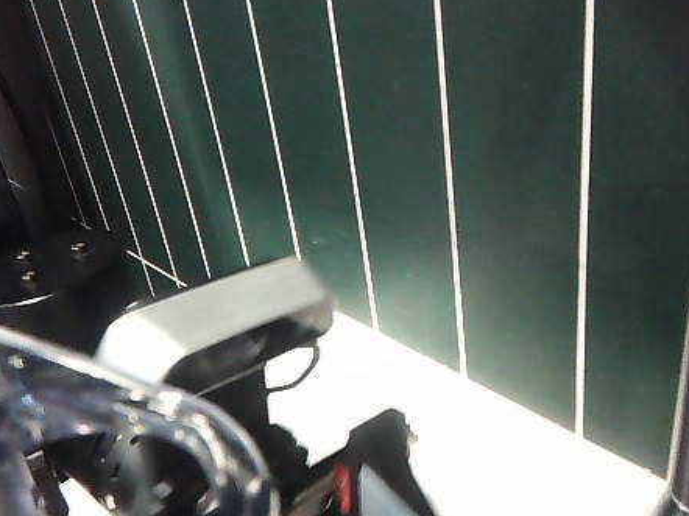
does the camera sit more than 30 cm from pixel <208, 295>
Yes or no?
no
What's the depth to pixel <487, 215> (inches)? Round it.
14 in
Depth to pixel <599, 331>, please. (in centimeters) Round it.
33 cm
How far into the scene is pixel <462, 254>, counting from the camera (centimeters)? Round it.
38 cm
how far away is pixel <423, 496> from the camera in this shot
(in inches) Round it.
10 in
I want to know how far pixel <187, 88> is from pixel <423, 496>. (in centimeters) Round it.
40 cm
